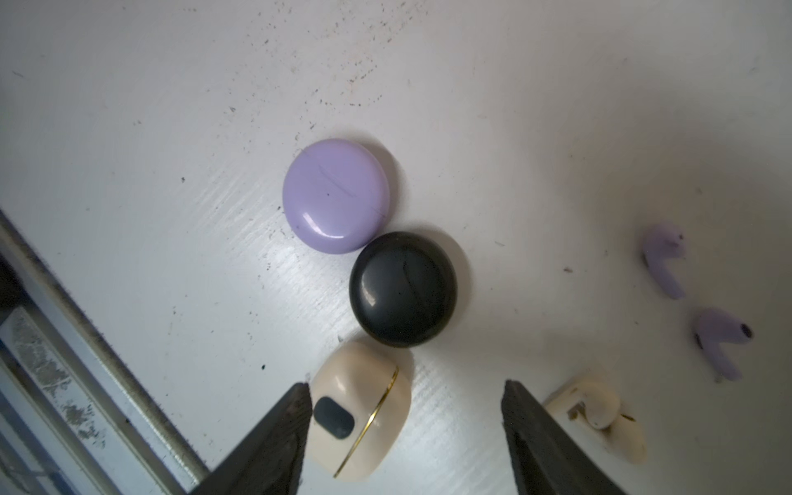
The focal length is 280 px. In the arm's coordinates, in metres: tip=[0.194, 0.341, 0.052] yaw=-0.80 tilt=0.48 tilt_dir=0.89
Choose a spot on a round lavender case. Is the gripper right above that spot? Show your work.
Round lavender case: at (336, 196)
Where the gripper would land: (408, 349)
Offset right in the picture ≈ -0.029 m
Offset up in the picture ≈ 0.068 m
Picture right, in the arm's axes = (cos(yaw), sin(yaw)) = (cos(-0.80), sin(-0.80)) = (0.697, -0.717)
Picture up, in the arm's axes = (-sin(yaw), cos(yaw)) = (0.717, 0.697)
Move = offset right * picture right + offset up * picture up = -0.029 * (0.697, -0.717) + 0.068 * (0.717, 0.697) = (0.029, 0.068) m
New position = tip + move = (0.194, 0.341) + (0.029, 0.068) = (0.223, 0.409) m
Distance to move = sqrt(0.029^2 + 0.068^2) = 0.074 m
Lined up (within 0.02 m)? 0.074 >= 0.02, so no
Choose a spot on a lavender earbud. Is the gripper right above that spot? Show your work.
Lavender earbud: at (719, 328)
Where the gripper would land: (408, 349)
Offset right in the picture ≈ 0.137 m
Offset up in the picture ≈ 0.013 m
Picture right, in the arm's axes = (cos(yaw), sin(yaw)) = (cos(-0.80), sin(-0.80)) = (0.697, -0.717)
Picture up, in the arm's axes = (-sin(yaw), cos(yaw)) = (0.717, 0.697)
Move = offset right * picture right + offset up * picture up = 0.137 * (0.697, -0.717) + 0.013 * (0.717, 0.697) = (0.105, -0.089) m
New position = tip + move = (0.194, 0.341) + (0.105, -0.089) = (0.299, 0.252) m
Distance to move = sqrt(0.105^2 + (-0.089)^2) = 0.138 m
Lined up (within 0.02 m)? 0.138 >= 0.02, so no
